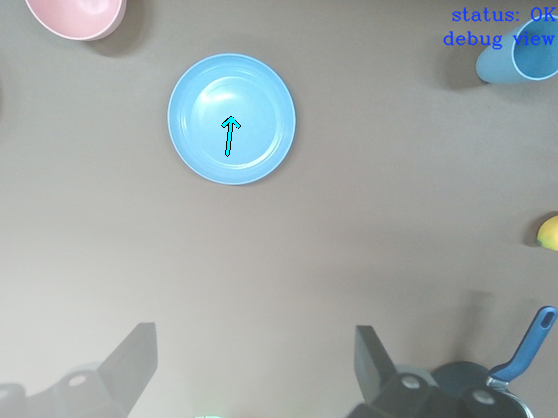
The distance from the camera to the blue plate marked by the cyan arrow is 0.541 meters.
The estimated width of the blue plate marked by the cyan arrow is 0.201 meters.
